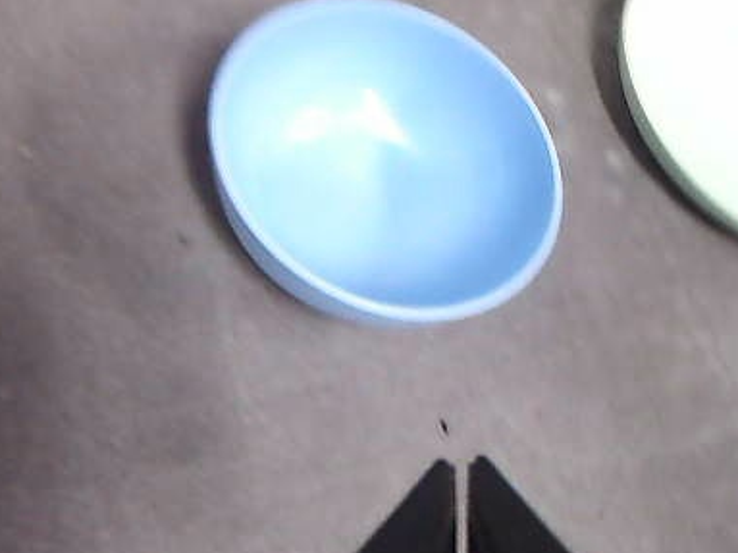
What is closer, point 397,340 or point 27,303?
point 27,303

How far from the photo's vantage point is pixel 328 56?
363mm

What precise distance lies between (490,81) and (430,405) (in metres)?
0.141

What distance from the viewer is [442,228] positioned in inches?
14.66

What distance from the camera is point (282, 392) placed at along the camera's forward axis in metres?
0.334

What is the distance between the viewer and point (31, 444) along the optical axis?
0.300 metres

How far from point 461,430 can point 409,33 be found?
0.547 ft

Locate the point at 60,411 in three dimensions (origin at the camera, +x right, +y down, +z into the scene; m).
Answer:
(-0.102, 0.045, 0.307)

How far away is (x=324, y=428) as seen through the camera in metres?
0.333

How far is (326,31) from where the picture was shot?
356 millimetres

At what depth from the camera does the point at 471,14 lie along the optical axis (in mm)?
449

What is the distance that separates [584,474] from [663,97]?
0.223 meters

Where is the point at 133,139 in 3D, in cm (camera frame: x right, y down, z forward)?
(-9.2, -5.4, 36.0)

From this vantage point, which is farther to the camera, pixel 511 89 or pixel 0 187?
pixel 511 89

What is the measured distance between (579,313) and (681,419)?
0.219ft

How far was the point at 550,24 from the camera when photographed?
1.527ft

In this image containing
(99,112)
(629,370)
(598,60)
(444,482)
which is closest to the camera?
(444,482)
